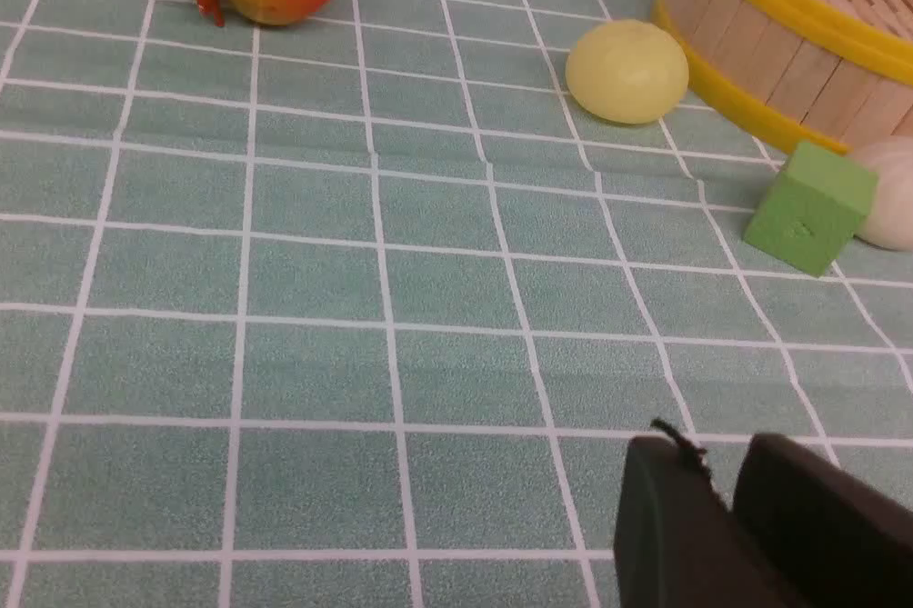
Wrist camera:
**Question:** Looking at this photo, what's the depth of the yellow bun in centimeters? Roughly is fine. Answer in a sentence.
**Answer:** The yellow bun has a depth from the camera of 37 cm.

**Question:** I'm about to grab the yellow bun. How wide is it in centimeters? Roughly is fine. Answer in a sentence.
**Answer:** The yellow bun is roughly 6 cm across.

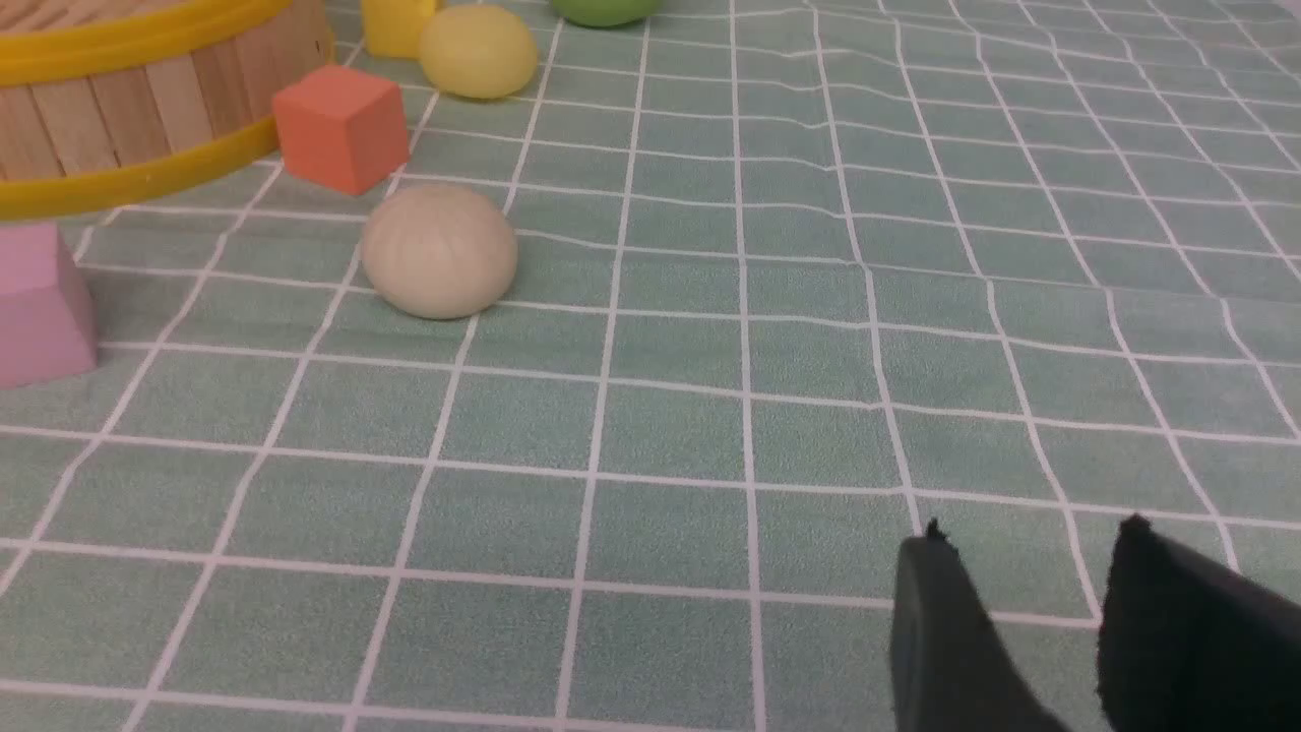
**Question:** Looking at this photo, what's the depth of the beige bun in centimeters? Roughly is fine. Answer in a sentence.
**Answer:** The beige bun has a depth from the camera of 30 cm.

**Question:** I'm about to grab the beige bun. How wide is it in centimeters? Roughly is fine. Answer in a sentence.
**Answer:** The beige bun is roughly 5 cm across.

